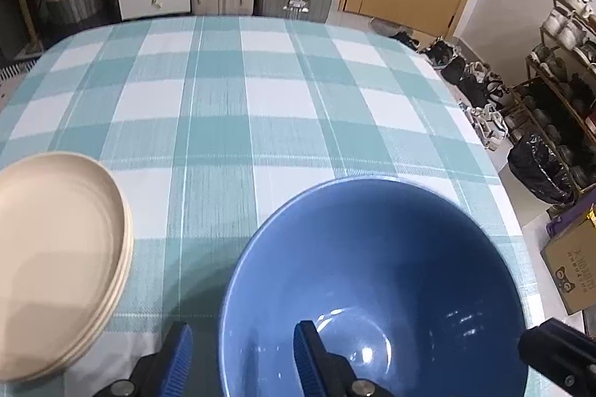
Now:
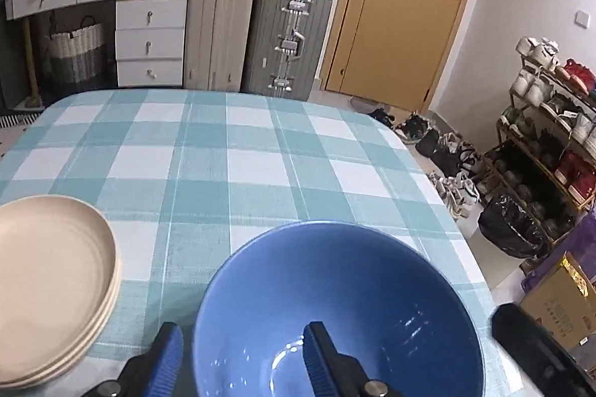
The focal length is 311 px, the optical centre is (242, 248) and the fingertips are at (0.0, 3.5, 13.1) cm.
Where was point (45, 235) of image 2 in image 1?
[48, 199]
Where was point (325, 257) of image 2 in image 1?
[362, 217]
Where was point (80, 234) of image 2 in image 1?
[85, 193]
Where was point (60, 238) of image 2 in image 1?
[63, 200]
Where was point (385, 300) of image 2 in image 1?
[425, 261]
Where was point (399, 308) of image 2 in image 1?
[439, 270]
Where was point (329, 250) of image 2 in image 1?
[366, 210]
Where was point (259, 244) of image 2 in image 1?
[292, 210]
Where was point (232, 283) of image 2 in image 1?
[261, 260]
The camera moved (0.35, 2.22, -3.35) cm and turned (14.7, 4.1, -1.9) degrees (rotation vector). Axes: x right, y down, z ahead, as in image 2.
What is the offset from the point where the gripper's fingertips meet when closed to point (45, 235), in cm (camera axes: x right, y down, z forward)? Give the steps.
Same point in image 1: (48, 199)
Lens distortion: too large to triangulate
Depth by eye ≈ 26.1 cm
Right of the camera ≈ -19.3 cm
Down from the camera ≈ -1.3 cm
Offset = (right, down, depth) - fingertips = (-19.3, -1.3, 26.1) - (0.0, 3.5, 13.1) = (-19.3, -4.8, 13.0) cm
Would the fingertips close on that exact spot? no
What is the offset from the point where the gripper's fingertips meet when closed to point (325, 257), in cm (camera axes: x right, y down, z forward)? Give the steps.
Same point in image 1: (362, 217)
Lens distortion: small
Corrected for the turn = (362, 217) rotated by (-14.7, -4.1, 1.9) degrees = (338, 301)
Shift in y = 301 - 257 = 44 px
Pixels from centre = 301 - 248 = 53 px
Depth = (focal length × move down - pixels from centre × move ahead) / shift = (311 × 2.22 - 53 × (-3.35)) / 44 = (690.42 - (-177.55)) / 44 = 867.97 / 44 = 19.7 cm
Right of the camera = (x - centre x) × depth / focal length = (325 - 242) × 19.7 / 311 = 5.3 cm
Down from the camera = (y - centre y) × depth / focal length = (257 - 248) × 19.7 / 311 = 0.6 cm
Offset = (right, down, depth) - fingertips = (5.3, 0.6, 19.7) - (0.0, 3.5, 13.1) = (5.3, -2.9, 6.6) cm
Would the fingertips close on that exact spot? no
